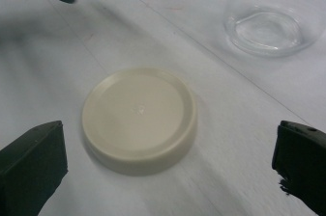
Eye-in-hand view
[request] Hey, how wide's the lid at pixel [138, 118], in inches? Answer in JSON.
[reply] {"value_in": 3.1}
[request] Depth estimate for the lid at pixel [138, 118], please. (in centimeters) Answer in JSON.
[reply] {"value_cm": 14.3}
